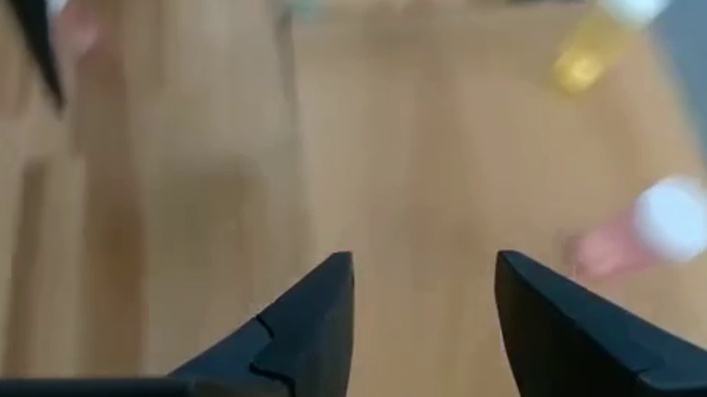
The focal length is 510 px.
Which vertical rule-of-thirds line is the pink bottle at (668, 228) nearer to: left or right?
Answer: Right
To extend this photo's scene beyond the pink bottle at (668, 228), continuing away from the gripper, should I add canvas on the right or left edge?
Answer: Right
